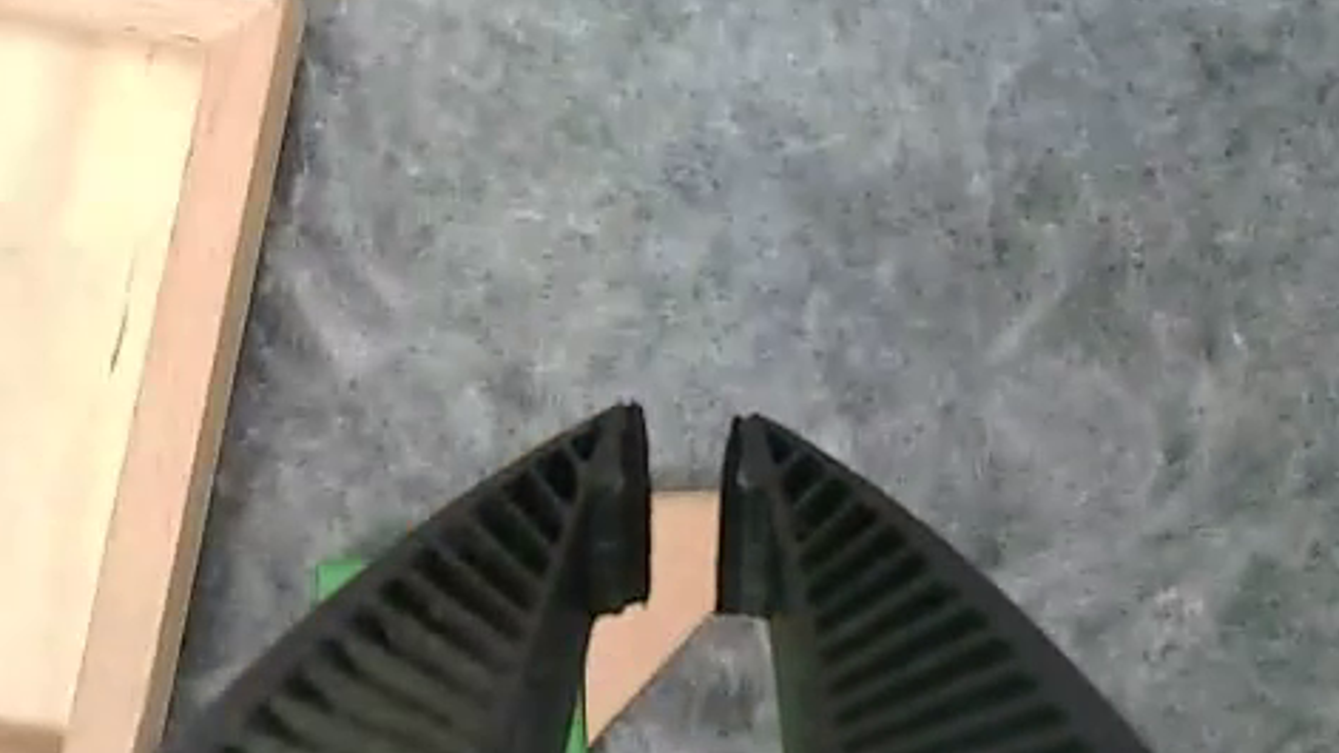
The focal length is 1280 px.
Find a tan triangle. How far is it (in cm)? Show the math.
Position in the image: (672, 561)
Endpoints: (602, 734), (710, 493)
Span in the image = √((710 − 602)² + (734 − 493)²) = 264 px
Actual span ≈ 3.8 cm
Depth = focal length × actual span ÷ span in the image = 1280 × 3.8 ÷ 264 = 18.4 cm
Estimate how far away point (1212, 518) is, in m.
0.195
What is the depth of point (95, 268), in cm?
18.3
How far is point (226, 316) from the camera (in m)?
0.185
